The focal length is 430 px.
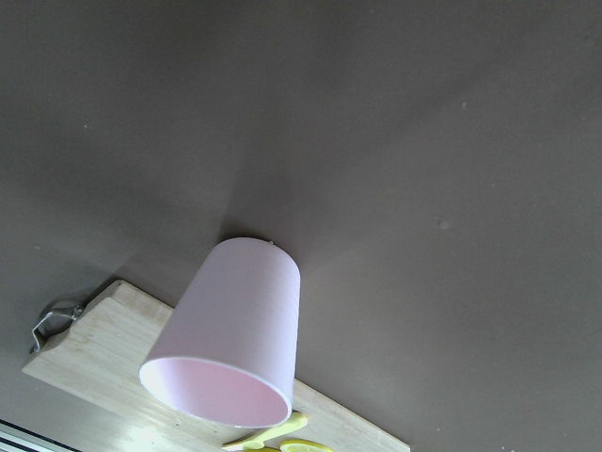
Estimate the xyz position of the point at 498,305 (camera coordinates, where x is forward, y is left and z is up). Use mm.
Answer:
(254, -115, -47)

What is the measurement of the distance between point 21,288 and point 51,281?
40 millimetres

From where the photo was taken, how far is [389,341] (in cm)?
30.4

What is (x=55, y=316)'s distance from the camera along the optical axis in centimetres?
36.0

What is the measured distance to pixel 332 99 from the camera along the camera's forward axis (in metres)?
0.180

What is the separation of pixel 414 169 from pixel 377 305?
4.33 inches

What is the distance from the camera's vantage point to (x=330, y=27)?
0.523 feet

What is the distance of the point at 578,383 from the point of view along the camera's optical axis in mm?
298

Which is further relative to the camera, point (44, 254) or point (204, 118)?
point (44, 254)

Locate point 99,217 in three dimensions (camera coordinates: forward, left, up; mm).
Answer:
(264, 123, 5)

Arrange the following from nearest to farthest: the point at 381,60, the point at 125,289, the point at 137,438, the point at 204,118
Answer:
1. the point at 381,60
2. the point at 204,118
3. the point at 125,289
4. the point at 137,438

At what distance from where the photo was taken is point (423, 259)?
9.38 inches

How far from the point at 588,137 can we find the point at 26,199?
0.973 ft

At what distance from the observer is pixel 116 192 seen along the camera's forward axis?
0.805 ft

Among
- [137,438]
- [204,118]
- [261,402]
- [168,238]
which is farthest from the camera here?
[137,438]

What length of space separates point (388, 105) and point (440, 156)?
3.4 centimetres

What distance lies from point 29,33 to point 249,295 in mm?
150

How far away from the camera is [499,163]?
18.7cm

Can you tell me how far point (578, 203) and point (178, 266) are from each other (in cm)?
22.8

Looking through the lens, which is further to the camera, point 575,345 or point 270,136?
point 575,345

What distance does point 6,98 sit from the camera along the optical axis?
0.211 meters

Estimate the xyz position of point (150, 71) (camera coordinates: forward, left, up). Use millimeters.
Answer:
(186, 65, 66)
